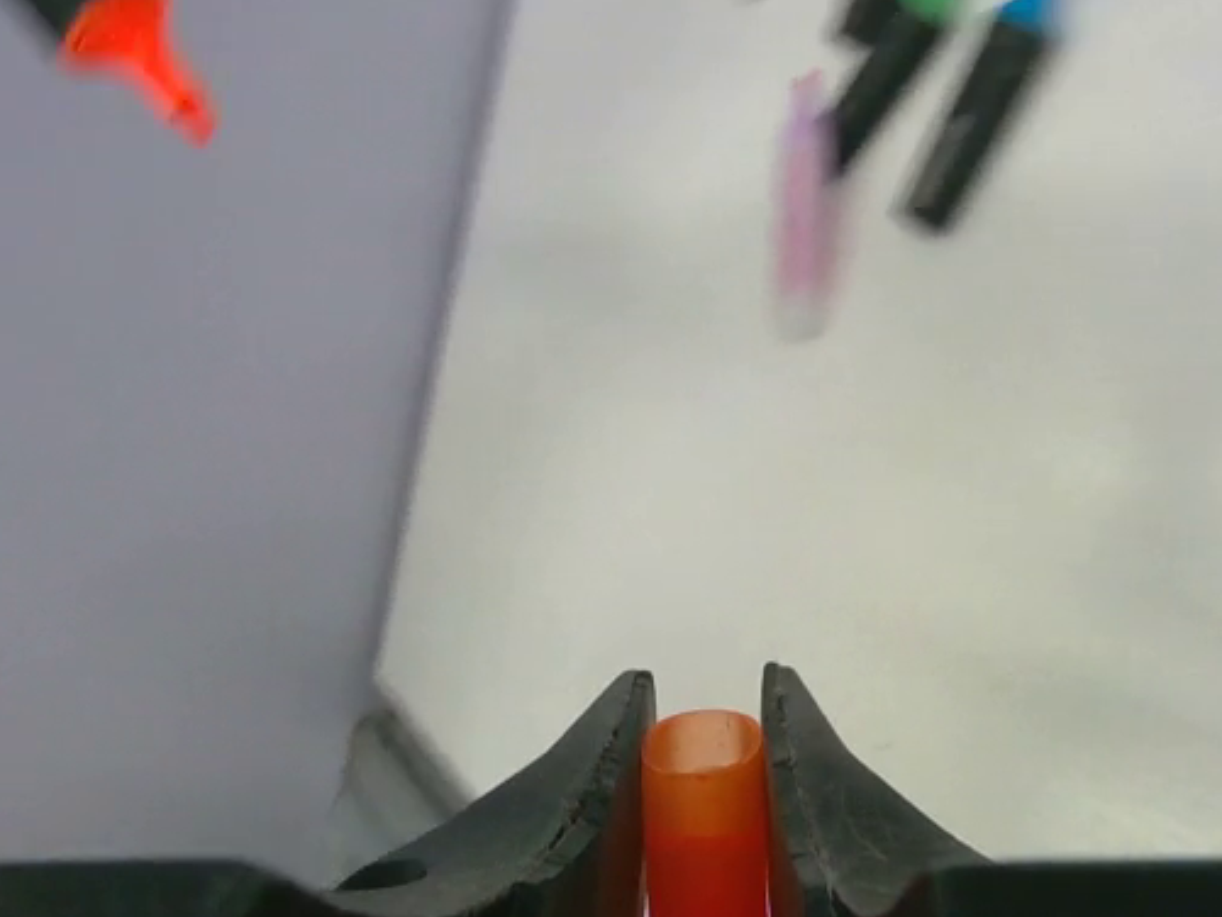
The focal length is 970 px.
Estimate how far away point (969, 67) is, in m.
0.330
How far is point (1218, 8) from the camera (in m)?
0.278
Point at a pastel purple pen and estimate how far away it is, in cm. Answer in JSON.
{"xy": [806, 181], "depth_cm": 38.4}
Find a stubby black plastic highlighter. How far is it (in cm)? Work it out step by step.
Position in the image: (1018, 45)
Endpoints: (961, 86), (1016, 113)
Apparent size = sqrt((1016 - 961)**2 + (113 - 86)**2) = 61 px
Real size ~ 2.1 cm
Depth = focal length * real size / apparent size = 970 * 2.1 / 61 = 33.4 cm
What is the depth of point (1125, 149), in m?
0.298
